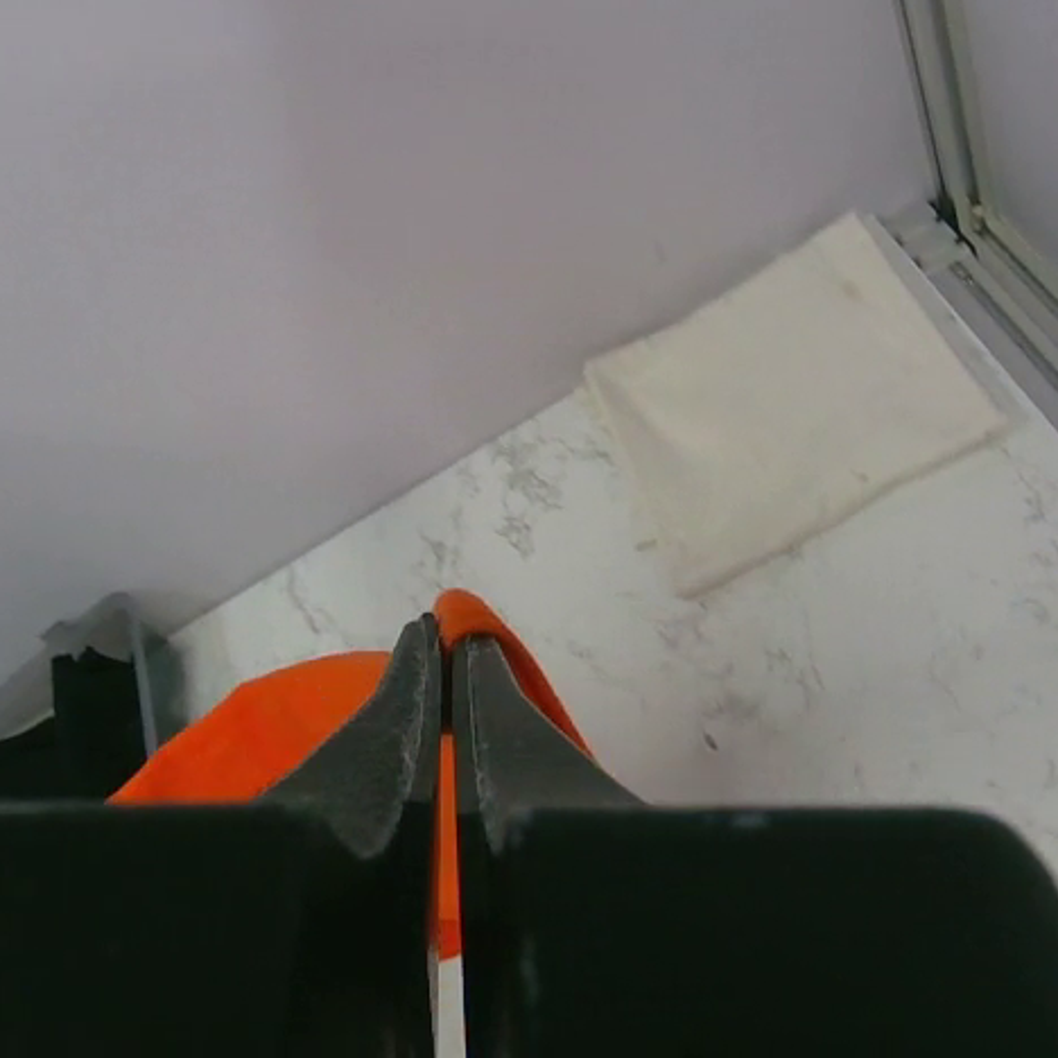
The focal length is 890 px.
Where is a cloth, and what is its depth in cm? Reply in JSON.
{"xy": [810, 392], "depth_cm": 63.5}
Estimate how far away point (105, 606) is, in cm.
90.1
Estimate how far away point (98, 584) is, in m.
0.886
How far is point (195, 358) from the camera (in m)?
0.694
